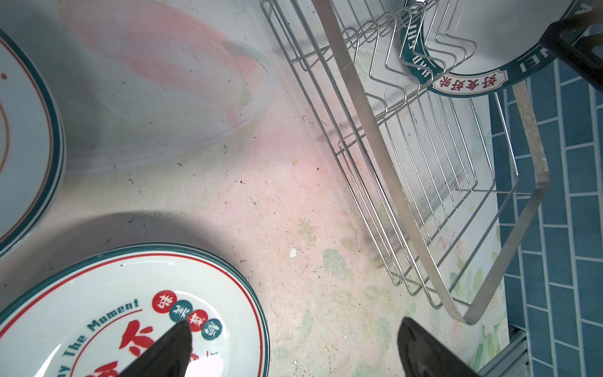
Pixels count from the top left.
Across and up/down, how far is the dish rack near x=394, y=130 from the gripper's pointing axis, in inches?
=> Move the gripper 6.7 in right and 1.4 in up.
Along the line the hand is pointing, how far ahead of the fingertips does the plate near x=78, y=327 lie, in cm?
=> 4.3 cm ahead.
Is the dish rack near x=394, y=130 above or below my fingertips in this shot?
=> The dish rack near x=394, y=130 appears above the fingertips in the shot.
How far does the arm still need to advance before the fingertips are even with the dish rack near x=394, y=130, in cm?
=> That'd be 29.8 cm.
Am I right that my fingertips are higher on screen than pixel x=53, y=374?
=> Yes.
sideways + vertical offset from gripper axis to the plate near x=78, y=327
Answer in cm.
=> In the gripper frame, pointing the fingers straight at the plate near x=78, y=327 calls for a shift of 15.9 cm left and 5.8 cm down.
